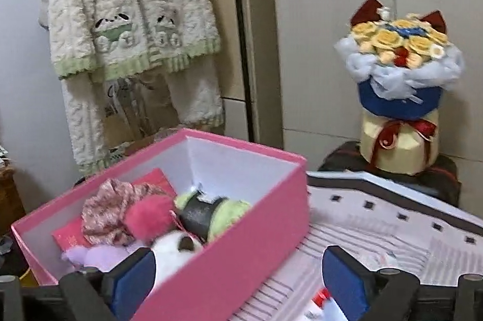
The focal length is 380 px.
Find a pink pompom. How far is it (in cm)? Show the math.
Pixel: (148, 216)
Edges: (129, 231), (174, 204)
Span in the image = sqrt((174 - 129)^2 + (231 - 204)^2) = 52 px
True span: about 5.8 cm
Depth = focal length * true span / span in the image = 380 * 5.8 / 52 = 42.4 cm
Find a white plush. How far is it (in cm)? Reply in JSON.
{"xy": [169, 251], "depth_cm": 37.4}
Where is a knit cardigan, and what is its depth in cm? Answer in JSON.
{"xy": [124, 20], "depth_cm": 102.2}
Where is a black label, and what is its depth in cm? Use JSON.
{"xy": [198, 215], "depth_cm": 42.7}
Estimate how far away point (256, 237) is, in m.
0.377
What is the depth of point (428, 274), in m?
0.395
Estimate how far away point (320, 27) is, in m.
0.996
